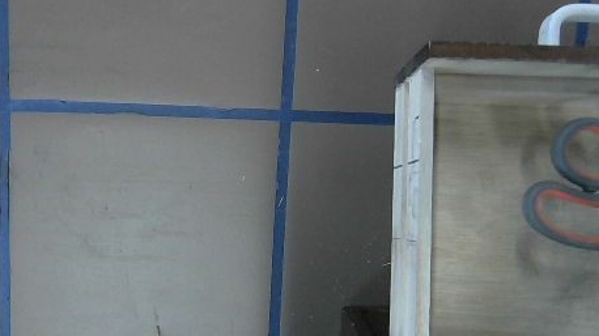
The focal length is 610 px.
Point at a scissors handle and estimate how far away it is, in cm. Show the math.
Position in the image: (543, 191)
Edges: (576, 245), (587, 192)
Apparent size = sqrt((587 - 576)^2 + (245 - 192)^2) = 54 px
Real size: about 3.7 cm
Depth = focal length * real size / apparent size = 610 * 3.7 / 54 = 41.8 cm
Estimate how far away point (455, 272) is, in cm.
41.0
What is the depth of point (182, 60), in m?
0.514
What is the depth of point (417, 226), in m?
0.364
